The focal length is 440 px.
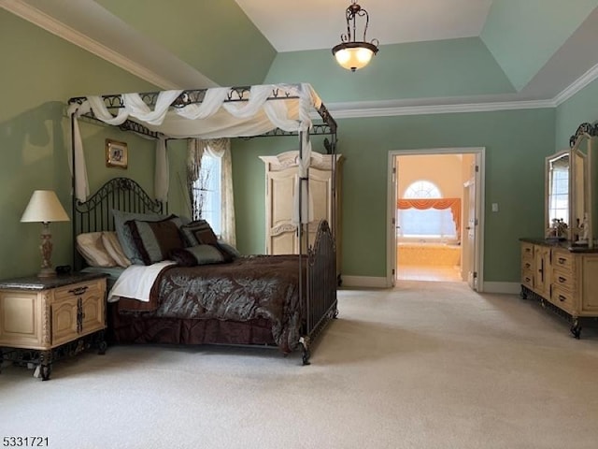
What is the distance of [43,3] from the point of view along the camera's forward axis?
3.23m

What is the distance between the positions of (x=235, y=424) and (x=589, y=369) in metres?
2.60

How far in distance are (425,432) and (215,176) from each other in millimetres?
5059

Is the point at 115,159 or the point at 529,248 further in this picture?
the point at 529,248

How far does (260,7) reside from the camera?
4676 mm

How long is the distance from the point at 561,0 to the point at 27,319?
4.71 meters

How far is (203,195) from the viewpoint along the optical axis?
6164 millimetres

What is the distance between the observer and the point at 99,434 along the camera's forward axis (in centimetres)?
229

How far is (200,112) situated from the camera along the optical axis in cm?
349

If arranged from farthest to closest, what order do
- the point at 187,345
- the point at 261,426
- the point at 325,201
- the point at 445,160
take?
the point at 445,160 > the point at 325,201 > the point at 187,345 > the point at 261,426

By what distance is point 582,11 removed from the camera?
11.1 feet

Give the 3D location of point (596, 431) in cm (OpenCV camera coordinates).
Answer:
(158, 110, 232)

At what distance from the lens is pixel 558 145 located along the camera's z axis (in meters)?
5.93

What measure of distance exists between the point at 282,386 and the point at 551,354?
2239mm

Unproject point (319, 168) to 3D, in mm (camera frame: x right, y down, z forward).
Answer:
(284, -785, 6172)

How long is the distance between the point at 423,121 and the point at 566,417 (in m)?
4.72

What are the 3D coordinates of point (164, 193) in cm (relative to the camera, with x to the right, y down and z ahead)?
(-156, -37, 510)

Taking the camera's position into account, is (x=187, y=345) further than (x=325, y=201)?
No

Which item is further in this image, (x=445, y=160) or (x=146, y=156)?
(x=445, y=160)

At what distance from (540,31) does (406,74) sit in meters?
1.87

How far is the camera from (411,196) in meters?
11.5

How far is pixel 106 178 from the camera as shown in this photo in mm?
4324

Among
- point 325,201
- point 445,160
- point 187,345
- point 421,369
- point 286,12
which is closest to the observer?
point 421,369
